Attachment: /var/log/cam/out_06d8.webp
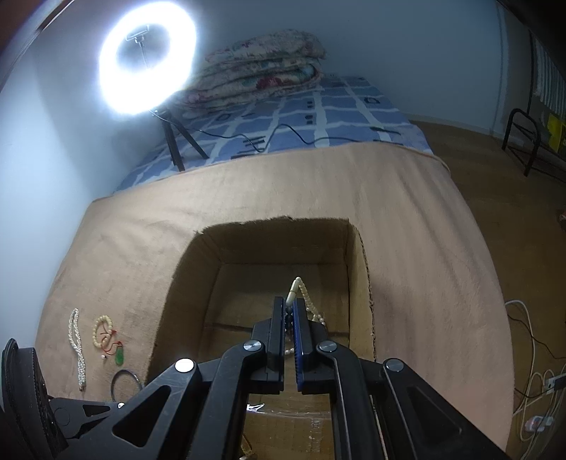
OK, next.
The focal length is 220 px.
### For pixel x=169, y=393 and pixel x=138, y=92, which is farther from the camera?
Pixel x=138, y=92

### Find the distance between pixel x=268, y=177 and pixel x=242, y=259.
17.8 cm

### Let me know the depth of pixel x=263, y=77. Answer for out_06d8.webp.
74.2 cm

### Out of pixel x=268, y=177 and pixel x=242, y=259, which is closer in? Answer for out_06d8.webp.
Pixel x=242, y=259

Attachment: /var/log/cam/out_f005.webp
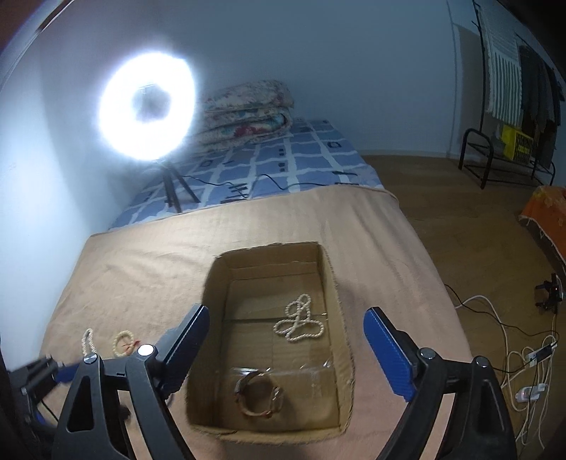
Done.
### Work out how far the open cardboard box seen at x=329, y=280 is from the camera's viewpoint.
28.2 cm

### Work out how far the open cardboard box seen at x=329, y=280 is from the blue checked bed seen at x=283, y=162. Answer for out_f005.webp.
60.9 cm

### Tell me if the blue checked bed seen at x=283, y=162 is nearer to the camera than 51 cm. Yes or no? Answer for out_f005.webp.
No

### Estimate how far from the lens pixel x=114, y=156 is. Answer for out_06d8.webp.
59.6 cm

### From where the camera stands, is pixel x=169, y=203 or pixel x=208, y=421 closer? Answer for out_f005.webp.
Pixel x=208, y=421

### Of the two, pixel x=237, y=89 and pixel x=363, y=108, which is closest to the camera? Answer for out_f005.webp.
Pixel x=237, y=89

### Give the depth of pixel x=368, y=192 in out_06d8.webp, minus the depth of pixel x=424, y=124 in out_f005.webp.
-99.3 cm

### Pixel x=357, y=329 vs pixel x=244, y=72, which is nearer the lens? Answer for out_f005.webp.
Pixel x=357, y=329

